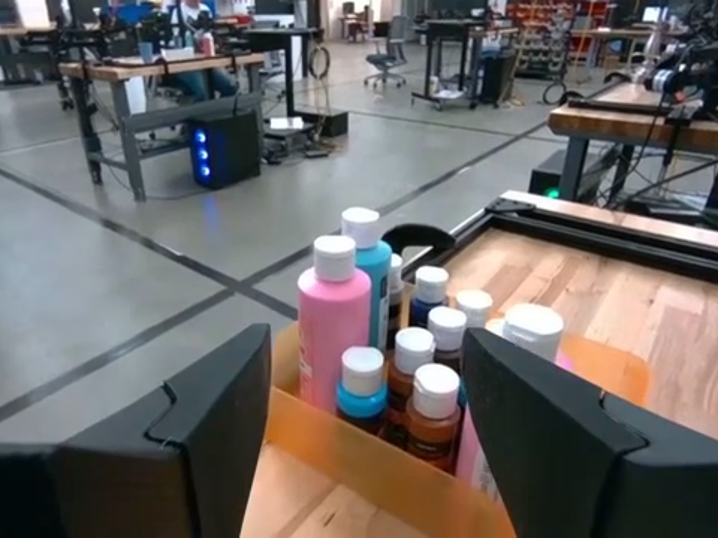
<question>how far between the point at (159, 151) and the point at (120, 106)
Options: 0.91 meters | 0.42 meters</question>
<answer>0.42 meters</answer>
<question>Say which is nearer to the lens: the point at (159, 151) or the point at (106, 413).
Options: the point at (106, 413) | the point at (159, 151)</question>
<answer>the point at (106, 413)</answer>
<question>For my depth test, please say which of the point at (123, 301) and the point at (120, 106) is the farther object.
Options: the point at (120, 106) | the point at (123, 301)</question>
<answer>the point at (120, 106)</answer>
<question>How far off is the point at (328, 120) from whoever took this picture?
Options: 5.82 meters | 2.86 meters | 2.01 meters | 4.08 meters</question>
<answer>4.08 meters</answer>
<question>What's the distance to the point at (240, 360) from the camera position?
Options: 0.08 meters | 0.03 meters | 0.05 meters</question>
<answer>0.08 meters</answer>
